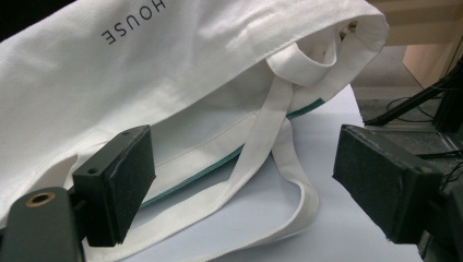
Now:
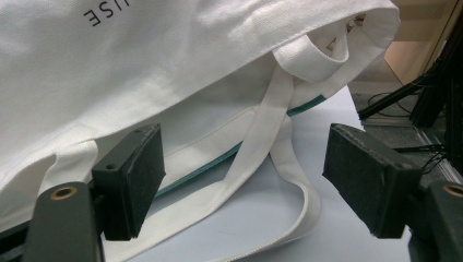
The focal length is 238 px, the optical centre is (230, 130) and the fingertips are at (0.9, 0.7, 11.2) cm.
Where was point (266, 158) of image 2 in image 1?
[269, 160]
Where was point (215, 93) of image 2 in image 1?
[219, 100]
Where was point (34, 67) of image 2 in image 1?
[61, 80]
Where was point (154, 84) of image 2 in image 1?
[163, 93]
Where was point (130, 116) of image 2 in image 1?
[141, 121]
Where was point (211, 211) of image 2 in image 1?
[215, 209]
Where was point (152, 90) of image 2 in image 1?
[161, 97]
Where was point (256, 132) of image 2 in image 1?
[257, 135]
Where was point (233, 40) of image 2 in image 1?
[230, 51]
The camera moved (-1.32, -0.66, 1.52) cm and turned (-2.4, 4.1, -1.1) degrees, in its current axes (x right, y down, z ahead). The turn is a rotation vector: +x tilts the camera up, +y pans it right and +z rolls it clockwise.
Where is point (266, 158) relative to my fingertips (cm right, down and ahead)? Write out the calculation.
Match in image 1: (269, 160)
Lens distortion: small
Without the rotation = (269, 160) rotated by (2.4, -4.1, 1.1) degrees = (251, 150)
Shift in x = 251 − 266 = -15 px
Pixels from centre = 251 − 230 = 21 px
Depth = (focal length × move right − pixels from centre × move ahead) ÷ shift = (238 × (-1.32) − 21 × 1.52) ÷ (-15) = (-314.16 − 31.92) ÷ (-15) = -346.08 ÷ (-15) = 23.1 cm
Right of the camera = (x − centre x) × depth ÷ focal length = (266 − 230) × 23.1 ÷ 238 = 3.5 cm
Down from the camera = (y − centre y) × depth ÷ focal length = (158 − 130) × 23.1 ÷ 238 = 2.7 cm
From the fingertips = (right, down, depth) − fingertips = (3.5, 2.7, 23.1) − (0.9, 0.7, 11.2) = (2.6, 2.0, 11.9) cm
If I closed now, would that point be between the fingertips? no
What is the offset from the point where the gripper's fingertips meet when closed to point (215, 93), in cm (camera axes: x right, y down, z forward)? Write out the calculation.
Match in image 1: (219, 100)
Lens distortion: small
Without the rotation = (219, 100) rotated by (2.4, -4.1, 1.1) degrees = (202, 89)
Shift in x = 202 − 215 = -13 px
Pixels from centre = 202 − 230 = -28 px
Depth = (focal length × move right − pixels from centre × move ahead) ÷ shift = (238 × (-1.32) − (-28) × 1.52) ÷ (-13) = (-314.16 − (-42.56)) ÷ (-13) = -271.6 ÷ (-13) = 20.9 cm
Right of the camera = (x − centre x) × depth ÷ focal length = (215 − 230) × 20.9 ÷ 238 = -1.3 cm
Down from the camera = (y − centre y) × depth ÷ focal length = (93 − 130) × 20.9 ÷ 238 = -3.2 cm
From the fingertips = (right, down, depth) − fingertips = (-1.3, -3.2, 20.9) − (0.9, 0.7, 11.2) = (-2.2, -3.9, 9.7) cm
If I closed now, would that point be between the fingertips? no
